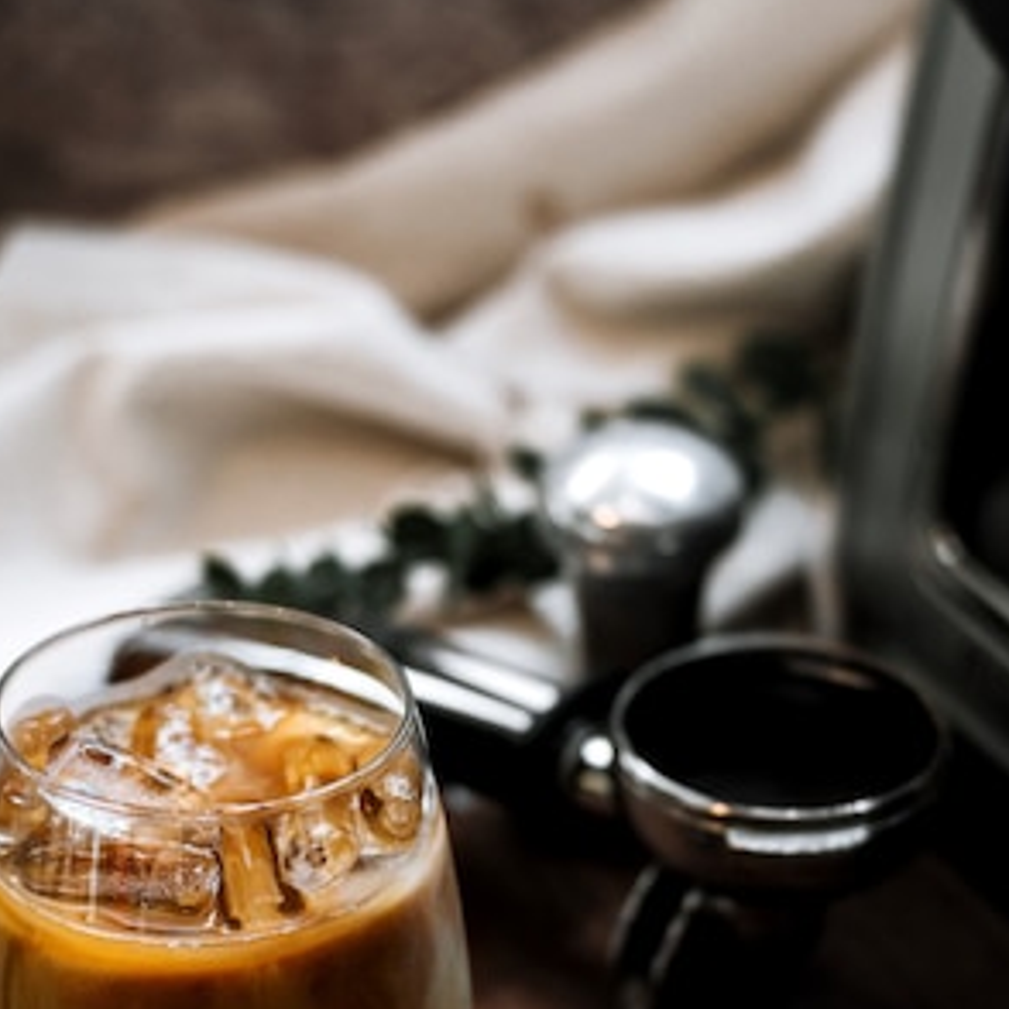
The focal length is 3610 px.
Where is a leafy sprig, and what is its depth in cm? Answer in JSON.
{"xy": [502, 519], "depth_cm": 84.4}
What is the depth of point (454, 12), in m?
1.023
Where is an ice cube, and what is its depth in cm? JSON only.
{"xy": [125, 876], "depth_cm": 59.7}
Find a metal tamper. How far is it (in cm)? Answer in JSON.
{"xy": [640, 533], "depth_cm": 76.3}
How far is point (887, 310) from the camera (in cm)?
79.6
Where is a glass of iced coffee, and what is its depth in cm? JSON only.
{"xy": [211, 962], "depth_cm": 59.6}
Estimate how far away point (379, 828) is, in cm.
61.0
